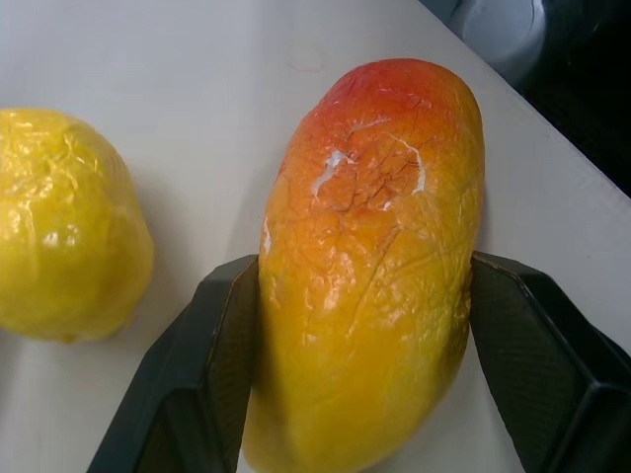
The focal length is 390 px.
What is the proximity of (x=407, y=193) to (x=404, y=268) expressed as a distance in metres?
0.02

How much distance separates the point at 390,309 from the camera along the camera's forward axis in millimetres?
72

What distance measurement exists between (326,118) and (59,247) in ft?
0.22

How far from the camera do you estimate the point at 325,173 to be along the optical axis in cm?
8.4

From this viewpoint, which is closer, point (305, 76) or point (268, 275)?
point (268, 275)

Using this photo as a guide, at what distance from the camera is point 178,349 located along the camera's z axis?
63 millimetres

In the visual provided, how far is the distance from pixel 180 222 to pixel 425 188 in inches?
3.45

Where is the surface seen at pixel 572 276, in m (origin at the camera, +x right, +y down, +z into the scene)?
(0.075, 0.012, 0.112)

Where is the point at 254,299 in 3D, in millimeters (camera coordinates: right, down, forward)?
(-13, 14, 84)

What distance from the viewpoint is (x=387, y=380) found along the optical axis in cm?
7.1

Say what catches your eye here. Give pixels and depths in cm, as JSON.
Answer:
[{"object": "mango", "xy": [370, 266], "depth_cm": 7.4}]

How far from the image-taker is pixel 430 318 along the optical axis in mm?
74

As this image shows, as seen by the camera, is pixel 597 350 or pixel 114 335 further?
pixel 114 335

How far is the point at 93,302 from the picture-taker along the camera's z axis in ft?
0.31

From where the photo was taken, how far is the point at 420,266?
0.247 feet

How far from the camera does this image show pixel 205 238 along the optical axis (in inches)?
5.15

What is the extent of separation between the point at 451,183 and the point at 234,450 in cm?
6.8
